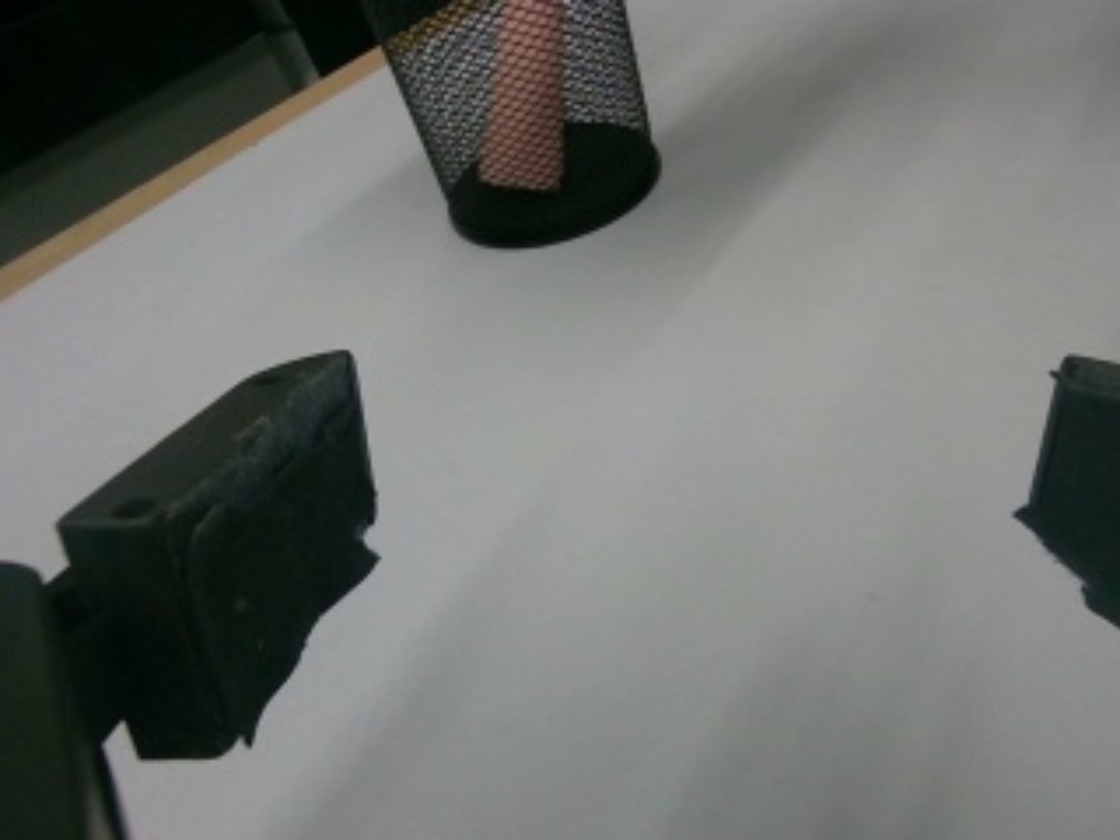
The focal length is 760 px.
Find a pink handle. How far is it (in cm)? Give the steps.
Location: (523, 89)
Edge pixels: (495, 92), (561, 97)
Size in the image = sqrt((561 - 495)**2 + (97 - 92)**2) = 66 px
Real size ~ 2.2 cm
Distance = focal length * real size / size in the image = 760 * 2.2 / 66 = 25.3 cm
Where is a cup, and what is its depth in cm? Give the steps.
Location: (582, 166)
Edge pixels: (418, 132), (637, 82)
Size in the image = sqrt((637 - 418)**2 + (132 - 82)**2) = 225 px
Real size ~ 7.6 cm
Distance = focal length * real size / size in the image = 760 * 7.6 / 225 = 25.7 cm
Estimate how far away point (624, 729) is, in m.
0.140
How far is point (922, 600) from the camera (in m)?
0.147
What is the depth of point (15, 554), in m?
0.208
